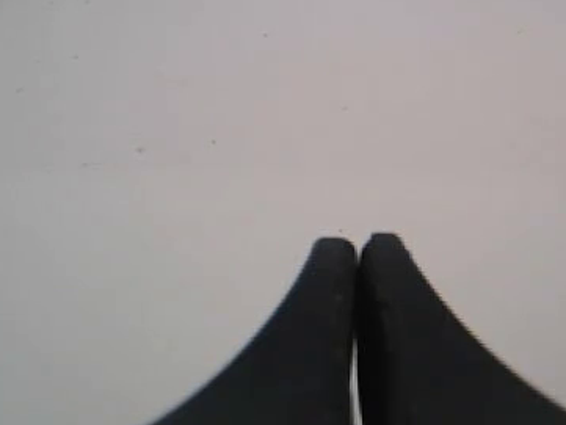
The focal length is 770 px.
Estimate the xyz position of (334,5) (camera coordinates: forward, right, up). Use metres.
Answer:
(0.599, 0.040, 0.164)

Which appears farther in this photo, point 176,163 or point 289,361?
point 176,163

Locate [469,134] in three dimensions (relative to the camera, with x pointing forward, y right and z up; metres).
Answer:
(0.454, 0.112, 0.046)

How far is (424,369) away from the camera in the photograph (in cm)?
7.9

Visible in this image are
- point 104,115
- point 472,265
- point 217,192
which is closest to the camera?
point 472,265

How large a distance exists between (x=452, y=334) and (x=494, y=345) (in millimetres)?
263

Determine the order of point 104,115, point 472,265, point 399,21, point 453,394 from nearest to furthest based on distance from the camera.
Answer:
point 453,394 → point 472,265 → point 104,115 → point 399,21

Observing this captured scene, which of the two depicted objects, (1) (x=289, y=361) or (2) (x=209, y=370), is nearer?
(1) (x=289, y=361)

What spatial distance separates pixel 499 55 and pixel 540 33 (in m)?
0.05

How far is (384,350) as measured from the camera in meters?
0.09

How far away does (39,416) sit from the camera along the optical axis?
32.9 cm

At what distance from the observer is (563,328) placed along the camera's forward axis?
1.119ft

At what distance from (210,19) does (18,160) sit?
7.82 inches

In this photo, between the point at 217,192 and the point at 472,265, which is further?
the point at 217,192

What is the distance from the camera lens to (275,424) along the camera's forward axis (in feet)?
0.23

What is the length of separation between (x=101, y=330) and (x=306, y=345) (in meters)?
0.29

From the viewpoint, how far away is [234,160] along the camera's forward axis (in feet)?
1.47

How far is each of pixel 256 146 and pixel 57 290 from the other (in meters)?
0.14

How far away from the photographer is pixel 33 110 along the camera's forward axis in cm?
50.1

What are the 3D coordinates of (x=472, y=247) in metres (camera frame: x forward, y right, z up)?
(0.382, 0.094, -0.017)

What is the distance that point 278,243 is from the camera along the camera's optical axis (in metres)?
0.39

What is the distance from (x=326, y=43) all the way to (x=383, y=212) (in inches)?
7.48

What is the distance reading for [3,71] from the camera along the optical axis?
0.54 meters
